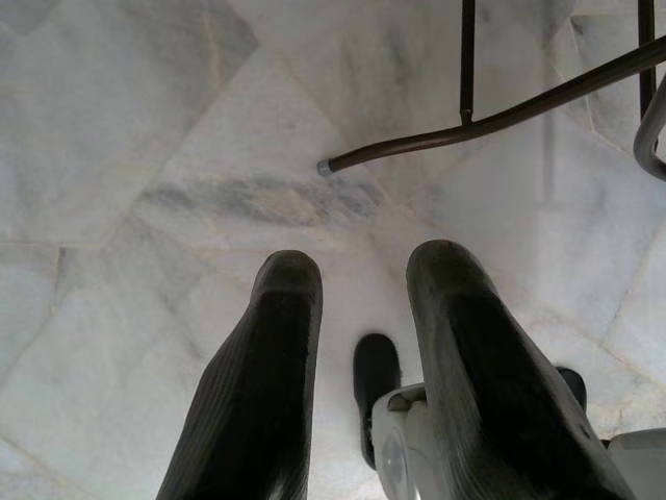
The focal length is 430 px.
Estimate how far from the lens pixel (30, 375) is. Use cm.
66.2
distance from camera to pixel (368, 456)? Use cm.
63.2
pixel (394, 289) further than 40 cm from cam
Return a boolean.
True
